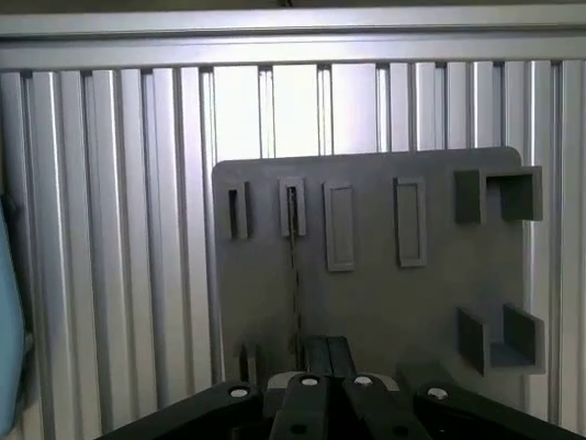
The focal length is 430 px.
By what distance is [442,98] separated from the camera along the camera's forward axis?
0.972 feet

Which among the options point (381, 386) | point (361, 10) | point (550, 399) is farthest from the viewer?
point (550, 399)

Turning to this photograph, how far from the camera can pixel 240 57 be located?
0.942 ft

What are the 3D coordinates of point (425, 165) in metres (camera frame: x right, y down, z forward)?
(0.088, -0.037, 0.287)

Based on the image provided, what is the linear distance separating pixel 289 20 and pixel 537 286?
0.823 ft

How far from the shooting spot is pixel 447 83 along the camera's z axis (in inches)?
11.54

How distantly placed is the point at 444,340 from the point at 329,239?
0.11m

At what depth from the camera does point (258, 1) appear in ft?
3.70

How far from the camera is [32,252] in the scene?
0.959ft

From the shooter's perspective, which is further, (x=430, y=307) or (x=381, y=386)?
(x=430, y=307)

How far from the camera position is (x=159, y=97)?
0.29 metres

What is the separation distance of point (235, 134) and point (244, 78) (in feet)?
0.12

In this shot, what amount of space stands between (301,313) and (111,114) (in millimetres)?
185

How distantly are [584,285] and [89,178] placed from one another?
1.160ft

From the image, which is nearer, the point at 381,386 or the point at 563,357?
the point at 381,386

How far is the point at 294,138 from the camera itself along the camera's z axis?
29.2cm

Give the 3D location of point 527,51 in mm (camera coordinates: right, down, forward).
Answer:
(161, -116, 292)

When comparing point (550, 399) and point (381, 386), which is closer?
point (381, 386)

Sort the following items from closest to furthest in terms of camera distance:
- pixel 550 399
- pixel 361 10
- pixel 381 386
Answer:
pixel 381 386 < pixel 361 10 < pixel 550 399

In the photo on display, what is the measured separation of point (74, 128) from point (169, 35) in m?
0.09

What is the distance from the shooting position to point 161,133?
290 millimetres

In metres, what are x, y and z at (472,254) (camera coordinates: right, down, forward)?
(0.121, 0.023, 0.291)

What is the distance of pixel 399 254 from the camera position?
284 mm
